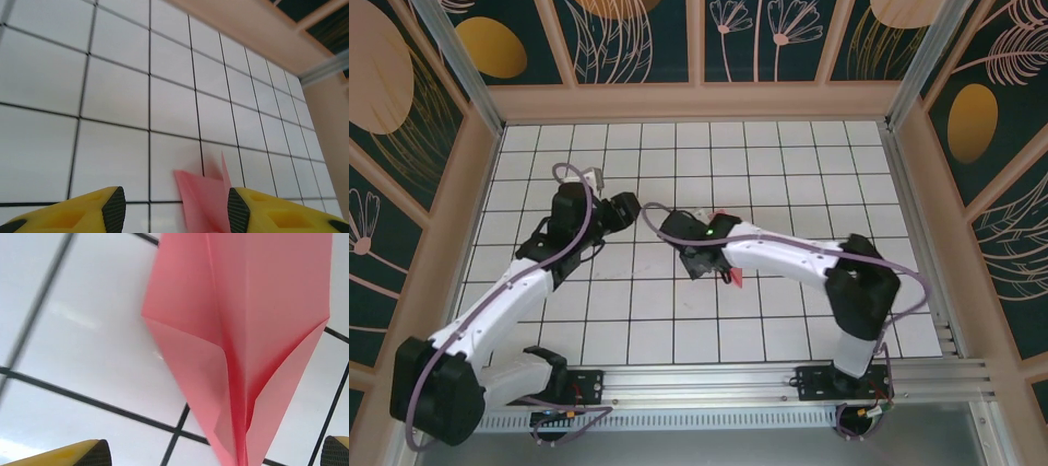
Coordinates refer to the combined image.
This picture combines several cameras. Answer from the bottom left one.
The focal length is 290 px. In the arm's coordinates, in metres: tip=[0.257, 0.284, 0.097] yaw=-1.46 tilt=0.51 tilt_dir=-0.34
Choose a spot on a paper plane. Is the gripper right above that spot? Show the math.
Paper plane: pixel (246, 315)
Where the gripper would land: (182, 402)
Gap right in the image ≈ 0.040 m
Gap up in the image ≈ 0.053 m
Image right, in the arm's axes = (cos(yaw), sin(yaw)) = (cos(-1.46), sin(-1.46)) = (0.111, -0.994)
Image up, in the arm's axes = (-sin(yaw), cos(yaw)) = (0.994, 0.111)
Move = gap right * image right + gap up * image up = 0.040 * (0.111, -0.994) + 0.053 * (0.994, 0.111) = (0.057, -0.034) m
New position = tip + move = (0.257, 0.284) + (0.057, -0.034) = (0.314, 0.250) m
Distance to move = sqrt(0.057^2 + (-0.034)^2) = 0.066 m
Lined up (within 0.02 m)? 0.066 >= 0.02, so no
